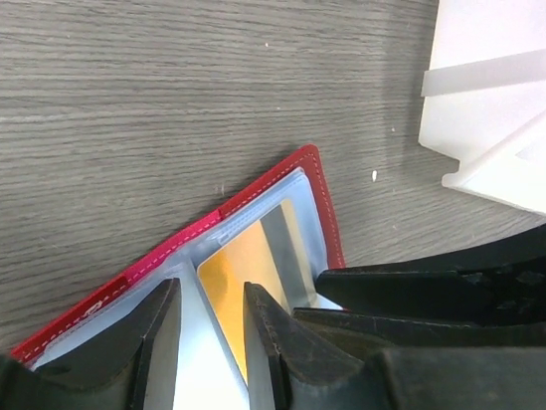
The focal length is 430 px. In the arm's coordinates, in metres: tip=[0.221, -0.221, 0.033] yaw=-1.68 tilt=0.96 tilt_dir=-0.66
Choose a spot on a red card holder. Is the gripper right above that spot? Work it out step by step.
Red card holder: pixel (303, 159)
Spot straight below the gripper: (186, 285)
Error right in the picture: about 0.061 m
Error up in the picture: about 0.050 m
Picture right, in the arm's axes = (cos(yaw), sin(yaw)) = (cos(-1.68), sin(-1.68)) = (-0.109, -0.994)
Picture up, in the arm's axes = (-sin(yaw), cos(yaw)) = (0.994, -0.109)
Move = error right * picture right + error up * picture up = 0.061 * (-0.109, -0.994) + 0.050 * (0.994, -0.109) = (0.043, -0.066) m
Goal = tip + move = (0.221, -0.221) + (0.043, -0.066) = (0.264, -0.287) m
Distance to move = sqrt(0.043^2 + (-0.066)^2) = 0.079 m
Lined up (within 0.02 m)? 0.079 >= 0.02, so no
